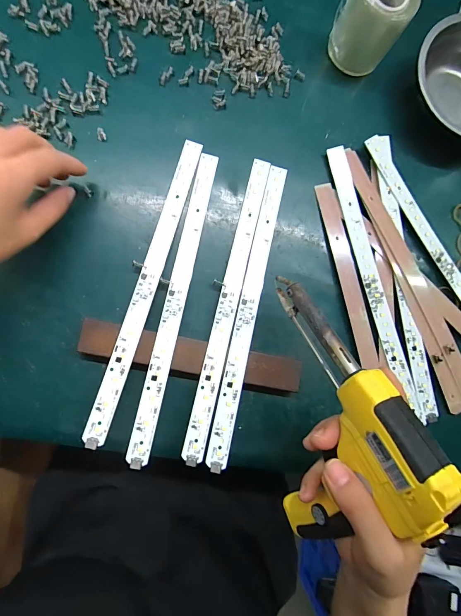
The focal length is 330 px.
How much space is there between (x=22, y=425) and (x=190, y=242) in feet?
0.703

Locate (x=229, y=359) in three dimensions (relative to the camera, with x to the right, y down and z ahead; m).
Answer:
(-0.001, 0.045, 0.295)

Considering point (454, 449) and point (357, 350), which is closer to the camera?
point (357, 350)

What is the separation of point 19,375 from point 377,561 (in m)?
0.296

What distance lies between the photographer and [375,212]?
334 millimetres

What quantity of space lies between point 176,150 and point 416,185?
253 millimetres

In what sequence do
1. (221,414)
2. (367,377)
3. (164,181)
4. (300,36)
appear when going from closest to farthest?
(367,377) → (221,414) → (164,181) → (300,36)

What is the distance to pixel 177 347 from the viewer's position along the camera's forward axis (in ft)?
0.953

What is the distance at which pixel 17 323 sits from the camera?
0.290 m

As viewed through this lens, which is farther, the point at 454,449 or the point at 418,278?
the point at 454,449

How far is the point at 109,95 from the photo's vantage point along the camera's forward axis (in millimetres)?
318

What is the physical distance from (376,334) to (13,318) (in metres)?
0.338

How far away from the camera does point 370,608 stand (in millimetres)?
229

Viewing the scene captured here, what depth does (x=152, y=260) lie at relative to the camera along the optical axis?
30.2 cm

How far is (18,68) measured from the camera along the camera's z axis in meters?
0.306

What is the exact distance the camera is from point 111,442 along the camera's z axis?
26.3 cm

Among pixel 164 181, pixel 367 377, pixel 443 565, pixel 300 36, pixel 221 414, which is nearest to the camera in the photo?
pixel 367 377

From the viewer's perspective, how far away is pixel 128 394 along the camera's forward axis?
0.902ft

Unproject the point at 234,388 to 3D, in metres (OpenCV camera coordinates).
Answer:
(0.003, 0.070, 0.288)

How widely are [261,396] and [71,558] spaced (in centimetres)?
19.9

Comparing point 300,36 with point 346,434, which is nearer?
point 346,434

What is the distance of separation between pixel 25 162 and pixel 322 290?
0.268 metres

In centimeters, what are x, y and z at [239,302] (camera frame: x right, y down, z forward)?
(0.8, -0.5, 30.7)
